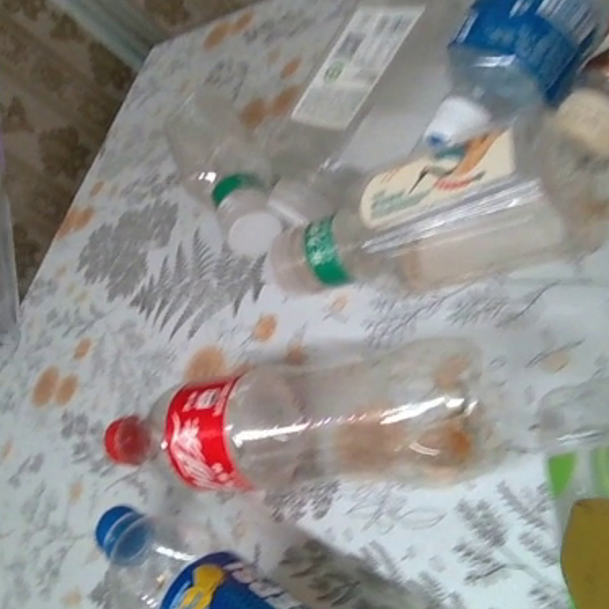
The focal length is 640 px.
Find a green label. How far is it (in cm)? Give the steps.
Position in the image: (321, 251)
Edges: (314, 222), (335, 285)
Span in pixels = √((335 - 314)² + (285 - 222)²) = 66 px
Physical span ≈ 3.6 cm
Depth = focal length × physical span / span in pixels = 640 × 3.6 / 66 = 34.9 cm
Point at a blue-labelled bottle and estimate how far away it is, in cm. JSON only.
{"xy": [194, 600], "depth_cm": 27.8}
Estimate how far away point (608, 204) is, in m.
0.293
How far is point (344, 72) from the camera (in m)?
0.396
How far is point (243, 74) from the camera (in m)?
0.599
